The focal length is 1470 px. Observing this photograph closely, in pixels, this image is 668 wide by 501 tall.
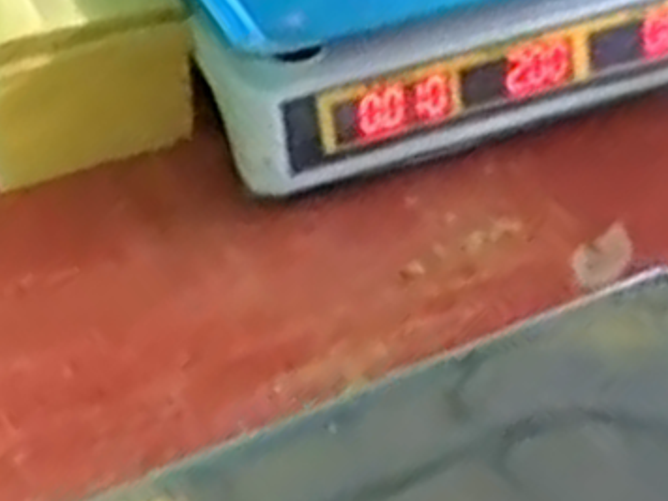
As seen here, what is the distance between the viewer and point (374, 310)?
0.75 metres

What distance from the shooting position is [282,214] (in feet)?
2.56

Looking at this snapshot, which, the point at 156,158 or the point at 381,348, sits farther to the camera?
the point at 156,158

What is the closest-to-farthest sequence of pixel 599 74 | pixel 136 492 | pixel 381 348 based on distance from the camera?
pixel 136 492
pixel 381 348
pixel 599 74

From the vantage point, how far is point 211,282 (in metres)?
0.75

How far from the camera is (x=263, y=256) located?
76.2 cm

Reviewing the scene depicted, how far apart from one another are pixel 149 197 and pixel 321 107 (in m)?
0.11

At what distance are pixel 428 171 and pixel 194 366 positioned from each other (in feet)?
0.57

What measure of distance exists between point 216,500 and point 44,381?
0.20 metres

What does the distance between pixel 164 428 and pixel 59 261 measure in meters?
0.12

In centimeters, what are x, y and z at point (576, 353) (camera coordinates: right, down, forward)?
(9.1, 3.8, 56.9)

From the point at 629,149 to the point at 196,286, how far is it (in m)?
0.27

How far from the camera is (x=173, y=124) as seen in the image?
2.688 feet

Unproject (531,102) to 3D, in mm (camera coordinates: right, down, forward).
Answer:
(107, -81, 810)

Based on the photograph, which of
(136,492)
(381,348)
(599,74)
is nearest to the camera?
(136,492)

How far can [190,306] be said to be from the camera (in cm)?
73.7

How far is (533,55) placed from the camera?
79.4cm

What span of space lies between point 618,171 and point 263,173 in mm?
213

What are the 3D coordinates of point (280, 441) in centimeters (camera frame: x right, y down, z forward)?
(-2.0, 7.1, 55.7)

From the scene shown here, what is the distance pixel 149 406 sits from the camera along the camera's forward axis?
0.70 metres

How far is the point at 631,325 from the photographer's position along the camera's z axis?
580mm

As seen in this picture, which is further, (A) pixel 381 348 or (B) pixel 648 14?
(B) pixel 648 14

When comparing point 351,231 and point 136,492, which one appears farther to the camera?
point 351,231
